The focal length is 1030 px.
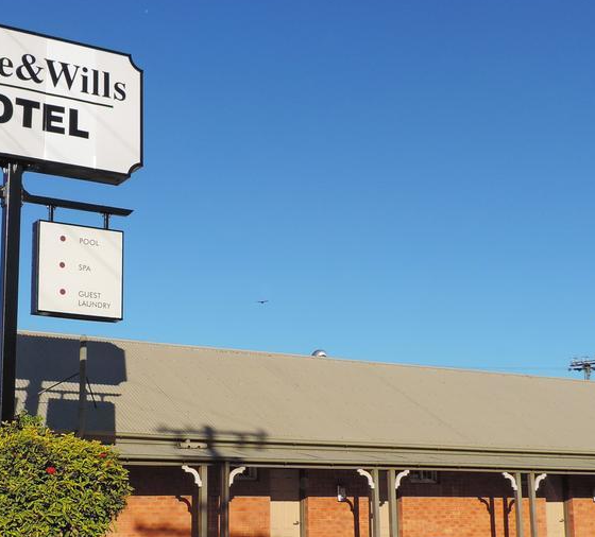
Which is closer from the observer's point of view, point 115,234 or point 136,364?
point 115,234

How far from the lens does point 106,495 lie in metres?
12.4

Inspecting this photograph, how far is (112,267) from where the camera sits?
50.2 ft

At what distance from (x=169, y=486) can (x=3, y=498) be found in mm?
9225

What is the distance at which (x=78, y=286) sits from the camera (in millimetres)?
14910

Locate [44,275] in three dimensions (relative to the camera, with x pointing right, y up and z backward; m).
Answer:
(-3.66, -0.10, -14.70)

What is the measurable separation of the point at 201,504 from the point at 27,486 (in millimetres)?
8292

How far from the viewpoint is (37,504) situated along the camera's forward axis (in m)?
11.7

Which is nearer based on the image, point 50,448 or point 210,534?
point 50,448

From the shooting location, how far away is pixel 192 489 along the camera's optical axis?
68.2 ft

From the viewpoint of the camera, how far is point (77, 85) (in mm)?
15872

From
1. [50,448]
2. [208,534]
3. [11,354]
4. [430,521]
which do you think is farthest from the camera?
[430,521]

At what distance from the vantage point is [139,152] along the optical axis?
1618 cm

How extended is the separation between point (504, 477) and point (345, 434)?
4.73 metres

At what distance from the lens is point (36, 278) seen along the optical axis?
14.6 meters

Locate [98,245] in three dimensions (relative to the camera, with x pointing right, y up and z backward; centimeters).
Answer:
(-299, 34, -1529)

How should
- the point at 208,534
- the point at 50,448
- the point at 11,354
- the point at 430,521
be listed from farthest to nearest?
the point at 430,521 → the point at 208,534 → the point at 11,354 → the point at 50,448

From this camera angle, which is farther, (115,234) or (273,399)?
(273,399)

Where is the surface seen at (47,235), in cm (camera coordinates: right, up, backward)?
(-367, 49, -1491)

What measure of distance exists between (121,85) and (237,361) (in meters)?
11.1

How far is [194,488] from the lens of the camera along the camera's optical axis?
20797 mm

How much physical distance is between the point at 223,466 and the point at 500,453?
7.62 meters

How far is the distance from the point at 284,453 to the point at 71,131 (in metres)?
8.53
